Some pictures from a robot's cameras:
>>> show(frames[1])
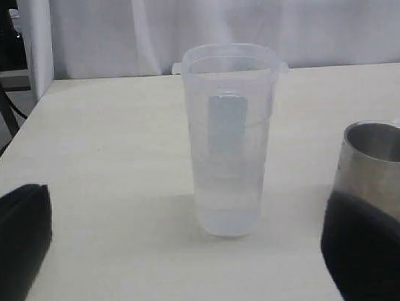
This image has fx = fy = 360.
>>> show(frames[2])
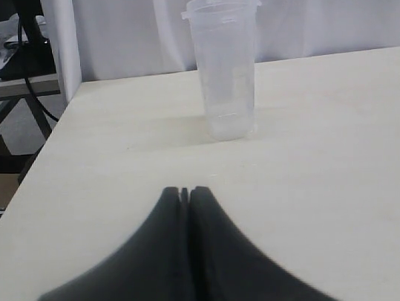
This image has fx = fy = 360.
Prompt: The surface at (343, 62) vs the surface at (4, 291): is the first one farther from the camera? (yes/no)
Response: Yes.

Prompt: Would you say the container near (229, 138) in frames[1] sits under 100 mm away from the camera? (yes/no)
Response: No.

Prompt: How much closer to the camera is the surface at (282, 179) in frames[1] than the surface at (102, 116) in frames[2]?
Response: 148 mm.

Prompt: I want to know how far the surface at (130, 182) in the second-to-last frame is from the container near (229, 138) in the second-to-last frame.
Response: 181 mm.

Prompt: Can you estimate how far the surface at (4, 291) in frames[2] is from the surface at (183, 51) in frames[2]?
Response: 466 mm.

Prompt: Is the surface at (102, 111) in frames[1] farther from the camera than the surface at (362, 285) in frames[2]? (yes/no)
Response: Yes.

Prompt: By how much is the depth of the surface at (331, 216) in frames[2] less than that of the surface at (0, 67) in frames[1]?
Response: 373 mm.

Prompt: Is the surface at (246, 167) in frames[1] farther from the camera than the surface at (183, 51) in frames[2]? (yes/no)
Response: No.

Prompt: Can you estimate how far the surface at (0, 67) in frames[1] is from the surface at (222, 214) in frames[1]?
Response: 618 mm.

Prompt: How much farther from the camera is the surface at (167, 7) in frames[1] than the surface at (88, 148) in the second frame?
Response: 103 mm.

